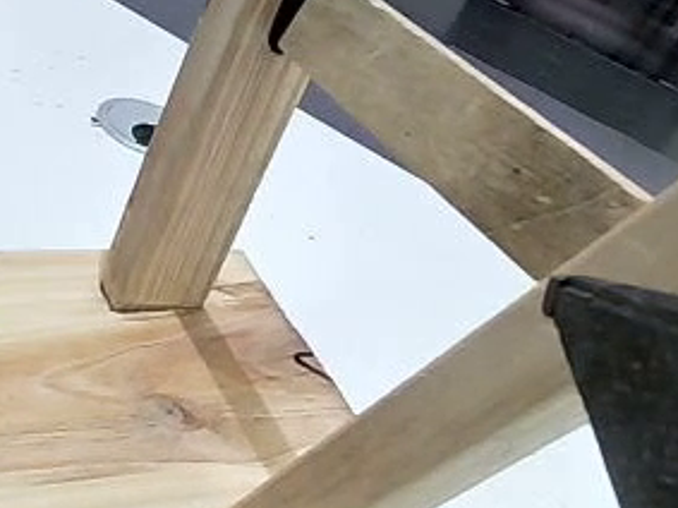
Input: Is pixel 202,39 less than 40 centimeters out from the lens? Answer yes or no.
Output: Yes
Input: what is distance of pixel 132,221 to the camera
I need it in centimetres.
Output: 21.6
Input: What distance separates pixel 34,466 from pixel 456,197? I need it in centimetres.
Output: 11.8
Input: dist pixel 202,39 to pixel 231,152? I need it in centimetres.
Output: 3.3
Input: What is the direct line distance between pixel 132,221 and pixel 437,104? I need it in centimetres.
Output: 10.0
Input: Where along the depth axis is pixel 456,197, counting from the camera? I need it in centimetres.
Output: 16.5
Input: Determine whether pixel 231,152 is located at a distance greater than 40 centimeters from the camera. Answer yes or no.
Output: No
